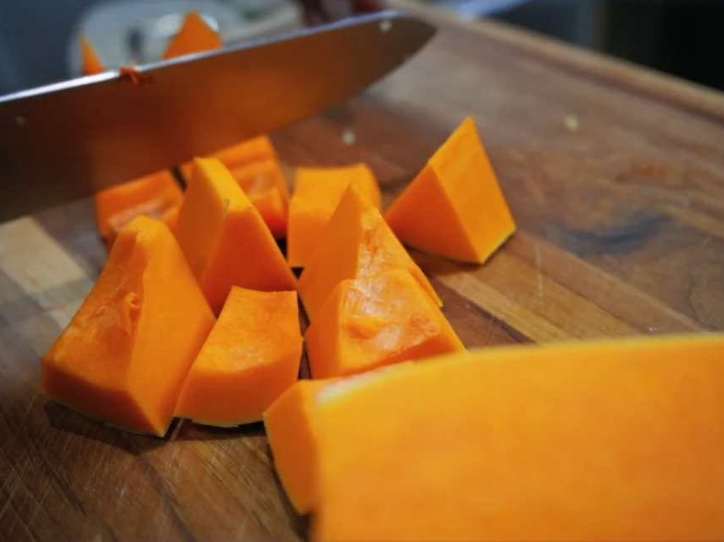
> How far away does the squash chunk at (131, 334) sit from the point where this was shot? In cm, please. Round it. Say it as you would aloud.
Twenty-one centimetres
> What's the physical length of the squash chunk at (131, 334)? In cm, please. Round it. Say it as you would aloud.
Five centimetres
